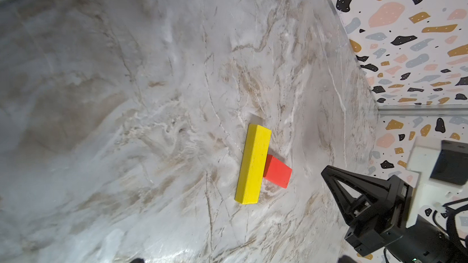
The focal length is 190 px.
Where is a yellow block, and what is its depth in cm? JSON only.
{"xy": [255, 151], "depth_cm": 22.5}
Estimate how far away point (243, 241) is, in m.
0.259
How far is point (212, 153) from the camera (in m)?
0.198
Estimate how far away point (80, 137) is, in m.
0.122
